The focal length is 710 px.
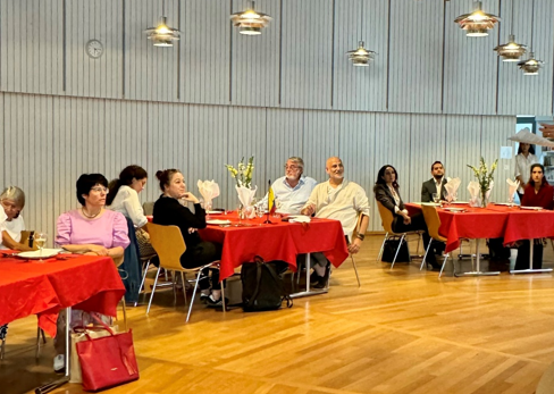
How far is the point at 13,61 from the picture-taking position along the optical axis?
9469 millimetres

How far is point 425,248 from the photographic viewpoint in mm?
10575

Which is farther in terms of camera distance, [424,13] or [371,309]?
[424,13]

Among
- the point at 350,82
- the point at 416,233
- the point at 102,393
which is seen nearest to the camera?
the point at 102,393

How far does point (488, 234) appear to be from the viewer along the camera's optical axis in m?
8.50

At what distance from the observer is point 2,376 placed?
499 cm

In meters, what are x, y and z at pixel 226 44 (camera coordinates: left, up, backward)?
(0.81, 2.45, -11.56)

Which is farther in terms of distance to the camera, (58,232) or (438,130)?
(438,130)

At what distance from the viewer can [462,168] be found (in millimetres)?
13832

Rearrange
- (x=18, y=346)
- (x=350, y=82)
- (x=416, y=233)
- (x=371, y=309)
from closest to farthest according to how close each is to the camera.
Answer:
(x=18, y=346) < (x=371, y=309) < (x=416, y=233) < (x=350, y=82)

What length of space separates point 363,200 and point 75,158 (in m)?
4.40

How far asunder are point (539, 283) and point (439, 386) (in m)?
4.29

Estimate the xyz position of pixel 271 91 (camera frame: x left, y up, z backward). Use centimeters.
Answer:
(8, 178, -1204)

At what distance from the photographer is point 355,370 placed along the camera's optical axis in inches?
196

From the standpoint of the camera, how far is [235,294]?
751 cm

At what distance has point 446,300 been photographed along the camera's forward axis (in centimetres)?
736

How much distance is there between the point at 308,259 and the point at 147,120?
4.54 metres

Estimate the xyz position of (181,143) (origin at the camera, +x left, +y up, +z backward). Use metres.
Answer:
(1.50, 0.84, -11.33)

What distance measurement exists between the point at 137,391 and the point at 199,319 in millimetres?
1971

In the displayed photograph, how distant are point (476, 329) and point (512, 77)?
8901 millimetres

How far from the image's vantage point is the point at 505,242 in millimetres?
8530

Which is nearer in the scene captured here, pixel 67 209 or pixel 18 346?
pixel 18 346

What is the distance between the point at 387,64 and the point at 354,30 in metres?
0.91
